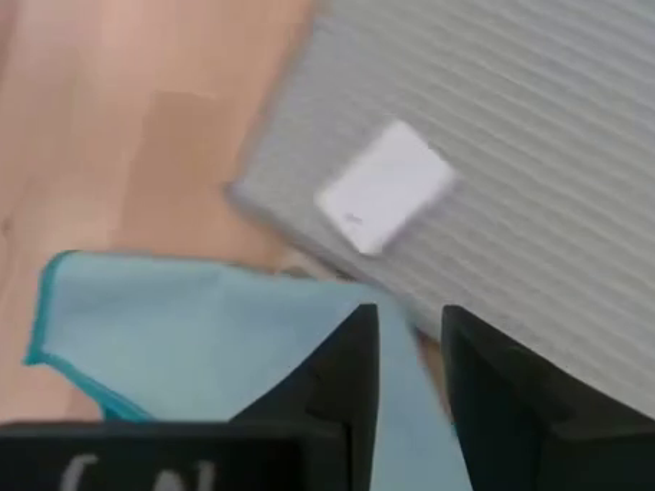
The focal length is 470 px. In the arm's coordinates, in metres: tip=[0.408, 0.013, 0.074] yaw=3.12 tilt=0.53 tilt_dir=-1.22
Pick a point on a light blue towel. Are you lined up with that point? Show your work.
Light blue towel: at (175, 335)
Spot straight below the gripper: (424, 332)
Error right in the picture ~ -0.096 m
Error up in the picture ~ -0.002 m
Picture right, in the arm's axes = (cos(yaw), sin(yaw)) = (cos(3.12), sin(3.12)) = (-1.000, 0.022)
Picture up, in the arm's axes = (-sin(yaw), cos(yaw)) = (-0.022, -1.000)
Move = error right * picture right + error up * picture up = -0.096 * (-1.000, 0.022) + (-0.002) * (-0.022, -1.000) = (0.096, 0.000) m
Target = tip + move = (0.408, 0.013) + (0.096, 0.000) = (0.504, 0.013) m
Distance to move = sqrt(0.096**2 + 0.000**2) = 0.096 m
Lined up (within 0.02 m)? 0.096 >= 0.02, so no
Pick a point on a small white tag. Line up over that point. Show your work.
Small white tag: at (395, 178)
Spot straight below the gripper: (424, 332)
Error right in the picture ~ -0.010 m
Error up in the picture ~ 0.061 m
Picture right, in the arm's axes = (cos(yaw), sin(yaw)) = (cos(3.12), sin(3.12)) = (-1.000, 0.022)
Picture up, in the arm's axes = (-sin(yaw), cos(yaw)) = (-0.022, -1.000)
Move = error right * picture right + error up * picture up = -0.010 * (-1.000, 0.022) + 0.061 * (-0.022, -1.000) = (0.009, -0.061) m
Target = tip + move = (0.408, 0.013) + (0.009, -0.061) = (0.417, -0.048) m
Distance to move = sqrt(0.009**2 + (-0.061)**2) = 0.062 m
Lined up to begin with (within 0.02 m)? 0.062 >= 0.02, so no
